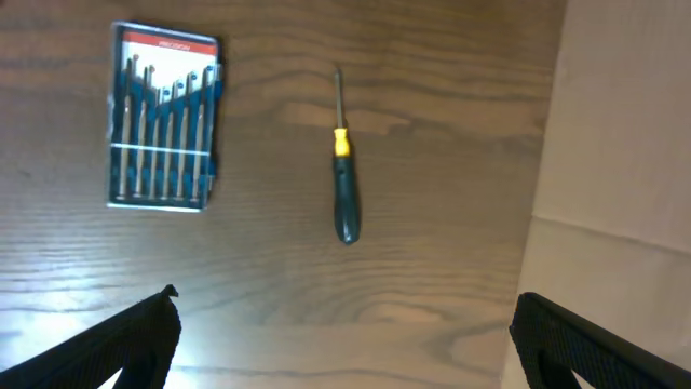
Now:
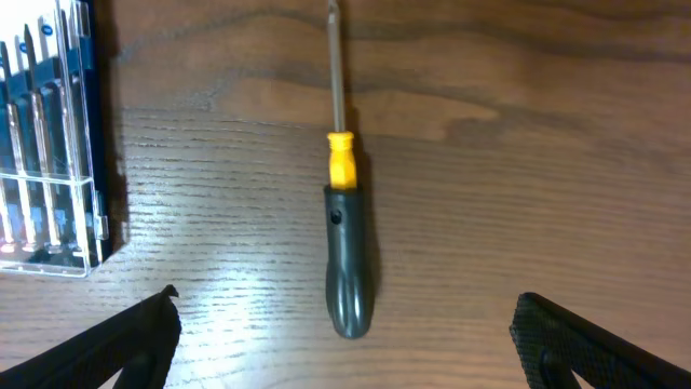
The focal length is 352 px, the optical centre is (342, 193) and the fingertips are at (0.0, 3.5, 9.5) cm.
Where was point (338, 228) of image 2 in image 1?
[341, 176]
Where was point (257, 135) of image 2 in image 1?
[295, 131]
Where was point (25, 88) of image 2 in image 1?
[181, 104]
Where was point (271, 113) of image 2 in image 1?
[303, 120]
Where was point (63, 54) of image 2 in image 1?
[202, 89]
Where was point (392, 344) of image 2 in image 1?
[368, 256]
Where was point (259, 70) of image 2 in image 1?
[298, 99]
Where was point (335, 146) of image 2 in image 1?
[338, 135]
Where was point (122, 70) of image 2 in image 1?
[228, 98]
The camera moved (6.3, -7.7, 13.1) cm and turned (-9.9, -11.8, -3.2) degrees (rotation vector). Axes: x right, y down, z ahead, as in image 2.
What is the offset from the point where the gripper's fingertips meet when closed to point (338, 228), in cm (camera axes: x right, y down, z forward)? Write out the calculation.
Same point in image 1: (341, 176)
Lens distortion: small
Without the rotation = (341, 176) rotated by (9.9, 11.8, 3.2) degrees = (418, 115)
Shift in y = 115 − 228 = -113 px
Pixels from centre = 115 − 193 = -78 px
Depth = (focal length × move down − pixels from centre × move ahead) ÷ shift = (352 × (-7.7) − (-78) × 13.1) ÷ (-113) = (-2710.4 − (-1021.8)) ÷ (-113) = -1688.6 ÷ (-113) = 14.9 cm
Right of the camera = (x − centre x) × depth ÷ focal length = (338 − 342) × 14.9 ÷ 352 = -0.2 cm
Down from the camera = (y − centre y) × depth ÷ focal length = (228 − 193) × 14.9 ÷ 352 = 1.5 cm
Offset = (right, down, depth) − fingertips = (-0.2, 1.5, 14.9) − (0.0, 3.5, 9.5) = (-0.2, -2.0, 5.4) cm
Is that point where the fingertips would close? no
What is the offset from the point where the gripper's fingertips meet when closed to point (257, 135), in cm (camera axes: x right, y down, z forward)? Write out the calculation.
Same point in image 1: (295, 131)
Lens distortion: small
Without the rotation = (295, 131) rotated by (9.9, 11.8, 3.2) degrees = (373, 65)
Shift in x = 373 − 257 = 116 px
Pixels from centre = 373 − 342 = 31 px
Depth = (focal length × move right − pixels from centre × move ahead) ÷ shift = (352 × 6.3 − 31 × 13.1) ÷ 116 = (2217.6 − 406.1) ÷ 116 = 1811.5 ÷ 116 = 15.6 cm
Right of the camera = (x − centre x) × depth ÷ focal length = (257 − 342) × 15.6 ÷ 352 = -3.8 cm
Down from the camera = (y − centre y) × depth ÷ focal length = (135 − 193) × 15.6 ÷ 352 = -2.6 cm
Offset = (right, down, depth) − fingertips = (-3.8, -2.6, 15.6) − (0.0, 3.5, 9.5) = (-3.8, -6.1, 6.1) cm
Is that point where the fingertips would close? no
